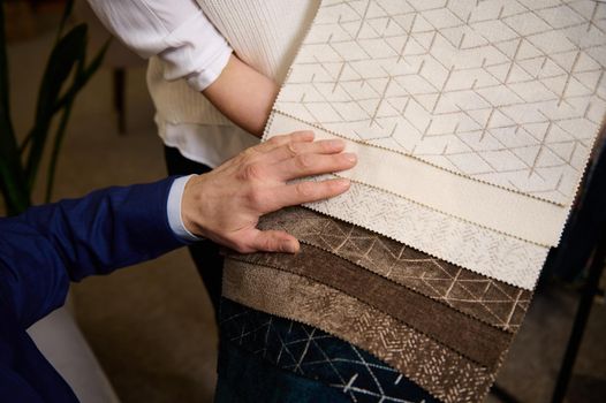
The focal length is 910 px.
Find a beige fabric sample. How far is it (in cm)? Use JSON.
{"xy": [445, 190], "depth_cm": 96.0}
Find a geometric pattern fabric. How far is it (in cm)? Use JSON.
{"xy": [407, 267], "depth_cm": 95.2}
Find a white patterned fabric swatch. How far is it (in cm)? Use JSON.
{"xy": [437, 235], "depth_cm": 95.3}
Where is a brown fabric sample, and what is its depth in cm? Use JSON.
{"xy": [393, 302], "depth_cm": 92.6}
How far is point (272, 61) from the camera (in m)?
1.078
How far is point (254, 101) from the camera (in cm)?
107.8
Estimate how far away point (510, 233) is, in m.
0.932
